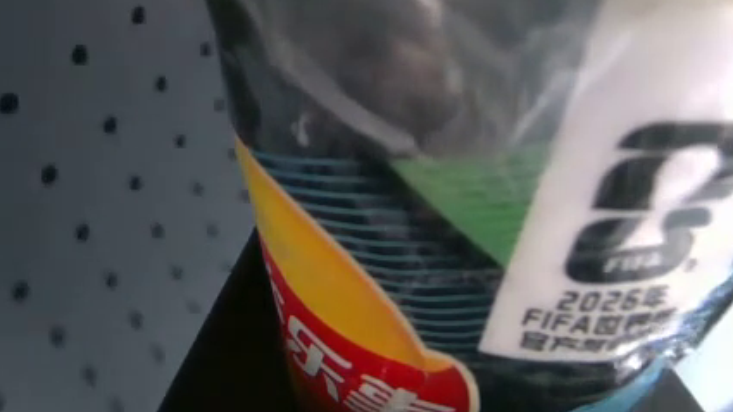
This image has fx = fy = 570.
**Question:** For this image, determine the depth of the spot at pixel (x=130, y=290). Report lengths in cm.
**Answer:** It's about 20.4 centimeters away.

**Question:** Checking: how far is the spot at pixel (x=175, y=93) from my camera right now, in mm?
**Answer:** It's roughly 202 millimeters from the lens.

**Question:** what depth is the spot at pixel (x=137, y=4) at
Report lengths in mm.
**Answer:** Depth: 178 millimeters.

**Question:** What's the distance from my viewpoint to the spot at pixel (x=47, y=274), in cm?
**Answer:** Its depth is about 16.9 centimeters.

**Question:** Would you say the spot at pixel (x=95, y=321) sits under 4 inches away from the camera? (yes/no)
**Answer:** no

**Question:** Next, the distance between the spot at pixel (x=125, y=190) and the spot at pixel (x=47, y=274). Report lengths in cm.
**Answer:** 3.8 centimeters or so.

